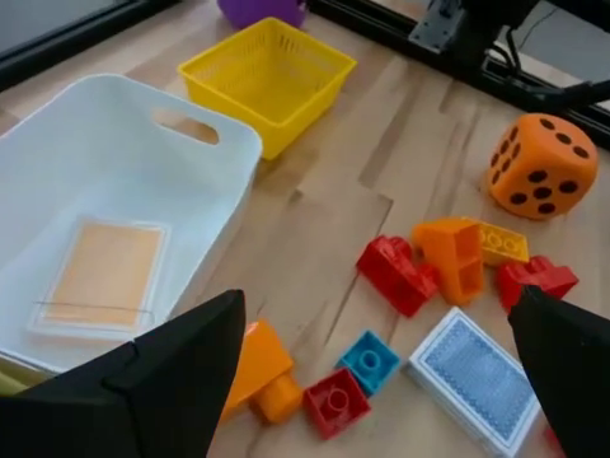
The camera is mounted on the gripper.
For the orange block at (259,369) to have a larger x coordinate than the blue card at (478,374), which way must the x-axis increase across the image: right or left? left
In the camera image, does the blue card at (478,374) fail to be on the gripper's right? no
To keep the orange card at (103,275) in view, which half of the photo should you cover, the right or left? right
Suppose a bug flipped the camera feed horizontally. Would the orange card at (103,275) then show up to the right or left of the small red block at (337,401)? right
